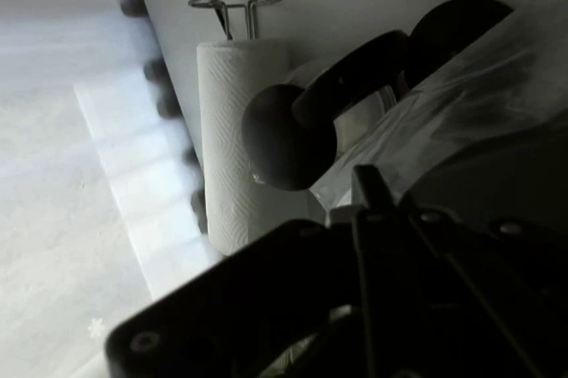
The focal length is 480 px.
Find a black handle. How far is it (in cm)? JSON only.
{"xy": [370, 67], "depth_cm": 48.5}
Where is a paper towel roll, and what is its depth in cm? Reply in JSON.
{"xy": [241, 65], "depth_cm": 61.7}
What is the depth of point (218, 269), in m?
0.106
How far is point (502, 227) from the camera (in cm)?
12.1
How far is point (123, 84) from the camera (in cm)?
75.7
